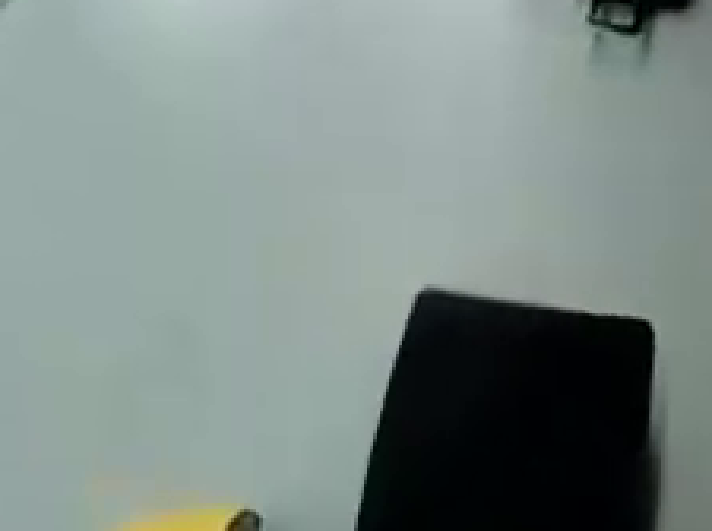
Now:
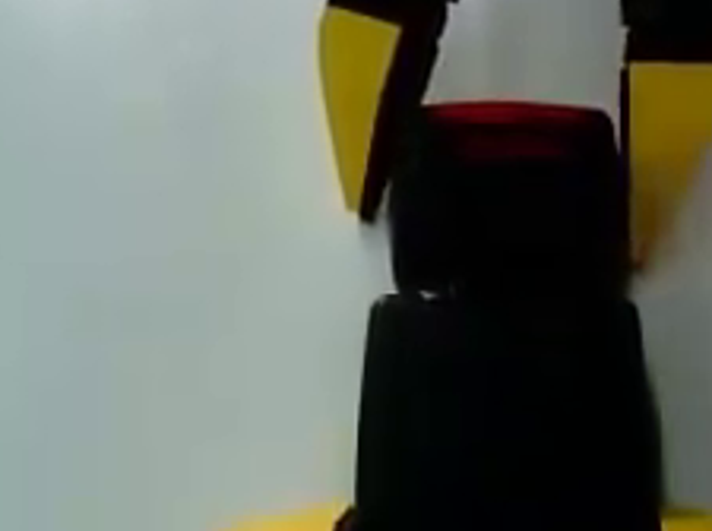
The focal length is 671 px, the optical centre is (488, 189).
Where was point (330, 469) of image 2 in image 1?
[353, 440]
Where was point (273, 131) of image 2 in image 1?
[358, 145]
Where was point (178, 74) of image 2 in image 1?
[280, 83]
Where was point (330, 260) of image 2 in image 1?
[390, 262]
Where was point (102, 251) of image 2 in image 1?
[183, 221]
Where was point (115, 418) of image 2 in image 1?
[164, 365]
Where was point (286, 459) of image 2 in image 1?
[314, 426]
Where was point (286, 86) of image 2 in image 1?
[376, 109]
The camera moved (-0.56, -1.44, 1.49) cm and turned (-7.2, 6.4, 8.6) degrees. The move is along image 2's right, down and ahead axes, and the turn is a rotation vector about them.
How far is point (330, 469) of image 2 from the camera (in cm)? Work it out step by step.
Match in image 1: (353, 440)
Lens distortion: too large to triangulate
Depth by eye ≈ 12.6 cm
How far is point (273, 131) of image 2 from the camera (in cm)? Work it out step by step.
Match in image 1: (358, 145)
Lens distortion: too large to triangulate
Depth by eye ≈ 17.8 cm
